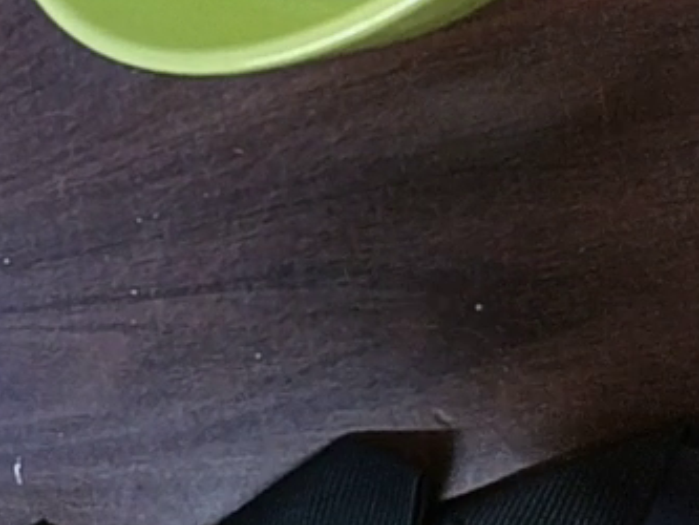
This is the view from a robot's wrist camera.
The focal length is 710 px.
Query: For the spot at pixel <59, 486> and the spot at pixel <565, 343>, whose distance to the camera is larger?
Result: spot at pixel <59, 486>
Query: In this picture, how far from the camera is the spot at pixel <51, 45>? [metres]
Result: 0.169
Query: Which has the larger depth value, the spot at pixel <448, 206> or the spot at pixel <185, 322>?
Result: spot at pixel <185, 322>
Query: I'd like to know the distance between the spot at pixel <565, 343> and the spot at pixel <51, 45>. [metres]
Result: 0.144
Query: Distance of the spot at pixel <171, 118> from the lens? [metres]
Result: 0.151
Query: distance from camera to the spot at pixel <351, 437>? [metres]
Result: 0.134
